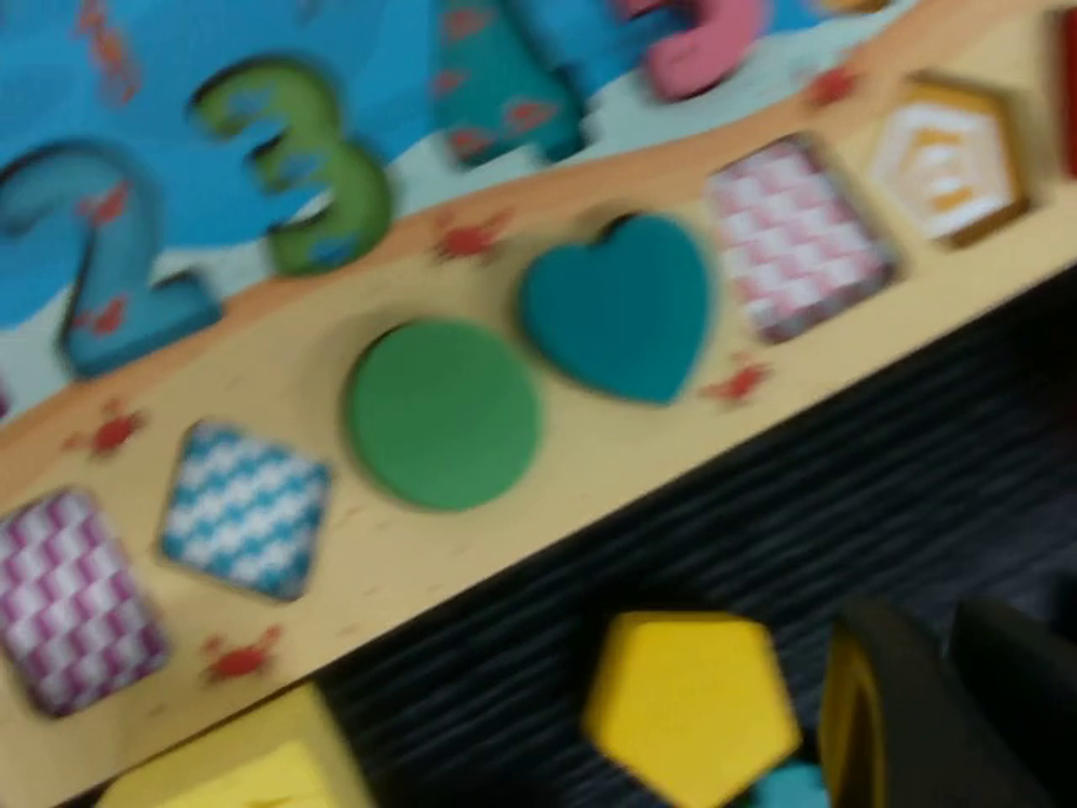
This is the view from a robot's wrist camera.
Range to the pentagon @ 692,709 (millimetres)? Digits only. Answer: 176
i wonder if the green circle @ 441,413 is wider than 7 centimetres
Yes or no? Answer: no
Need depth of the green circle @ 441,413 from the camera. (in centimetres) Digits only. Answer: 17.2
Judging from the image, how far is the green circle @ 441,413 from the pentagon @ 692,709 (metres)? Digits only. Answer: 0.066
